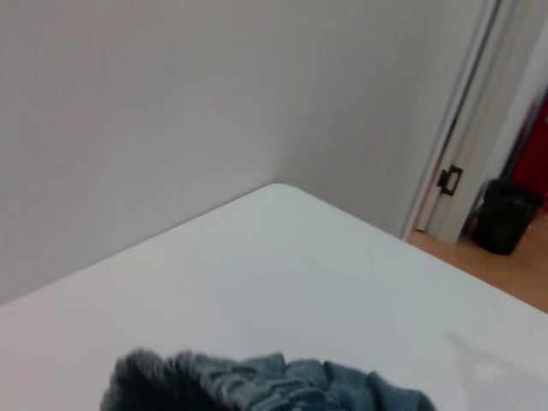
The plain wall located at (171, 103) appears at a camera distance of 0.447 metres.
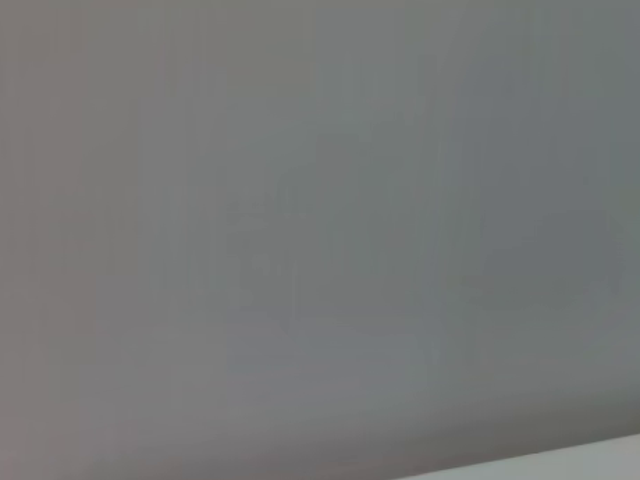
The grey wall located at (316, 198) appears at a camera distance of 0.356 metres.
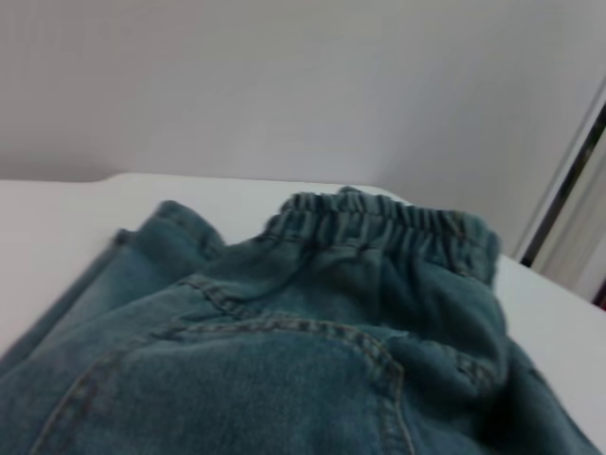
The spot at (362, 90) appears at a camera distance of 0.652 metres.
